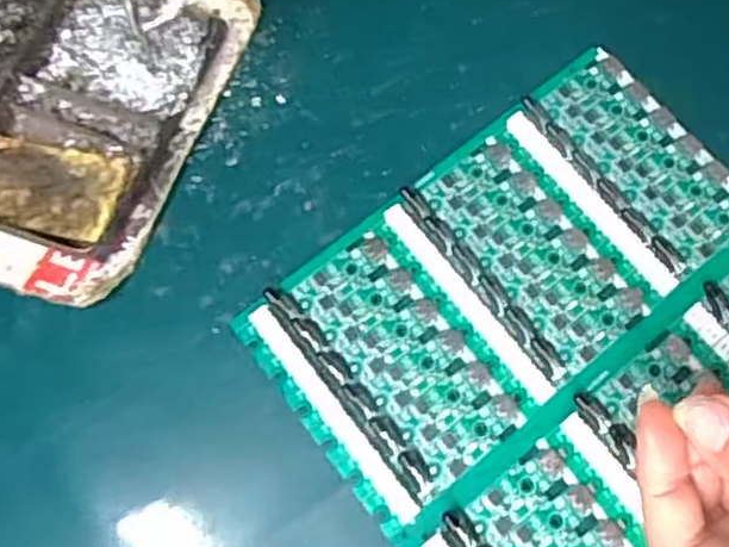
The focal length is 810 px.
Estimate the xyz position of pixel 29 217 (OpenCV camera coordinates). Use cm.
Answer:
(-12.5, -2.3, 34.7)

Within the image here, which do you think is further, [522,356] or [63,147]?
[63,147]

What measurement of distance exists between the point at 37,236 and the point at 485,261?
17.2 centimetres

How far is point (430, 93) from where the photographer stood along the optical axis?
0.343 meters

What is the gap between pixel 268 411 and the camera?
32.1cm

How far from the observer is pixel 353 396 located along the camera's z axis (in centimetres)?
30.9

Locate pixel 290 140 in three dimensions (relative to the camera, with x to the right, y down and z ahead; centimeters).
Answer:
(-2.9, -5.6, 35.0)

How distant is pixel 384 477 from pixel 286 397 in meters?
0.049

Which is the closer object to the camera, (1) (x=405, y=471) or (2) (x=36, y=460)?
(1) (x=405, y=471)

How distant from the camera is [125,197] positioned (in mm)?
348

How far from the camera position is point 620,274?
0.304 meters

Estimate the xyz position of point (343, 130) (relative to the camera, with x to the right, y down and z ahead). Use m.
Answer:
(-0.008, -0.060, 0.346)

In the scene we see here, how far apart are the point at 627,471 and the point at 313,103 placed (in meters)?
0.196

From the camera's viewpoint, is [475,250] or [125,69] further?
[125,69]

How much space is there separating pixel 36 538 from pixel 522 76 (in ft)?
0.822

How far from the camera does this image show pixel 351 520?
306 millimetres

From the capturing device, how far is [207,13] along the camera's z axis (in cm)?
36.7

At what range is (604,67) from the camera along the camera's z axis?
0.327 meters

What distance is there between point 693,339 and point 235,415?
6.87 inches

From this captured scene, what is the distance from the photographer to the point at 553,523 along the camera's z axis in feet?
0.940

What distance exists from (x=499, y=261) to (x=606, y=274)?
0.140ft
